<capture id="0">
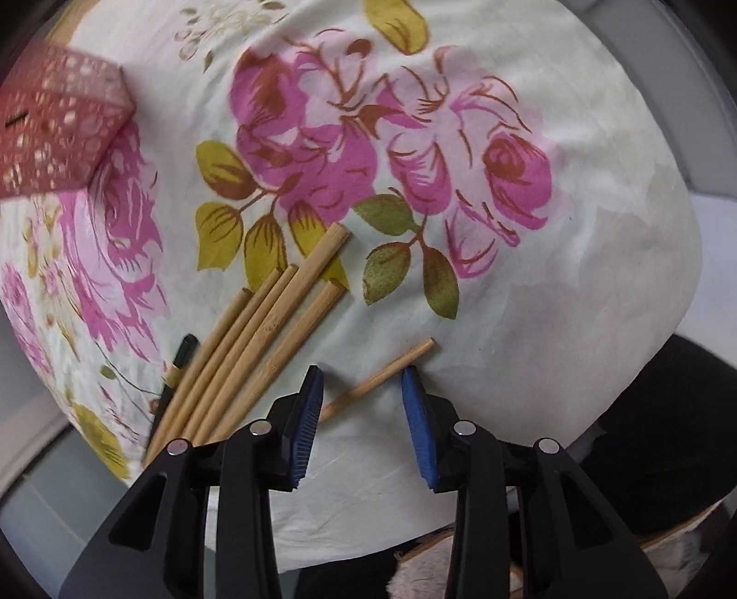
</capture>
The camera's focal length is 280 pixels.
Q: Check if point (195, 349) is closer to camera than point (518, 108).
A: Nope.
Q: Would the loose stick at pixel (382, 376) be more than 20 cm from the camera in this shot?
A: Nope.
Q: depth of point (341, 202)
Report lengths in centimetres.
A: 10.1
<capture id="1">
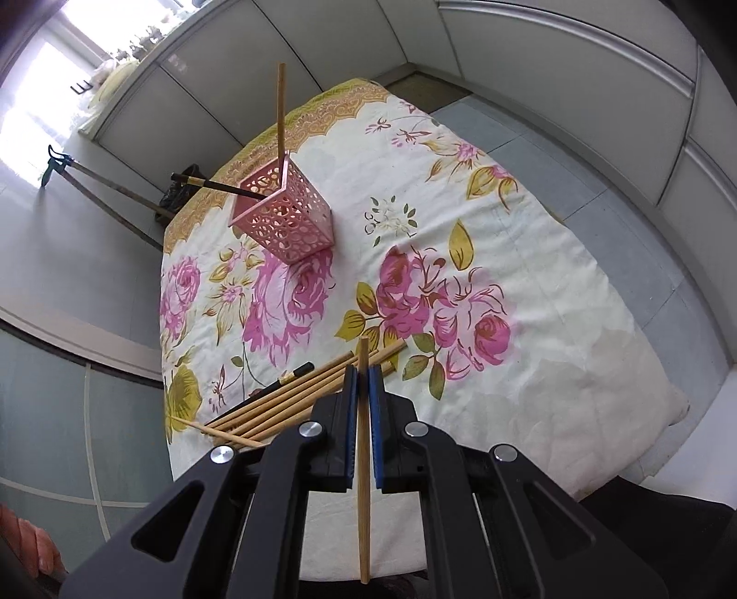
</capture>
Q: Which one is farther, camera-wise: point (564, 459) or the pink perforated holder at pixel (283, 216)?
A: pink perforated holder at pixel (283, 216)
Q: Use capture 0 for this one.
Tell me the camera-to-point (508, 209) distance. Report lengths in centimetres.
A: 9.6
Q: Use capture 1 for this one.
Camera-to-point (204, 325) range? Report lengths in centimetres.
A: 37.8
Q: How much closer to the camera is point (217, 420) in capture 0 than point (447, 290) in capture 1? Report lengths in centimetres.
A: 10.4
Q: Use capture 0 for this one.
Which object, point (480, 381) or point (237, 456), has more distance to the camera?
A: point (480, 381)
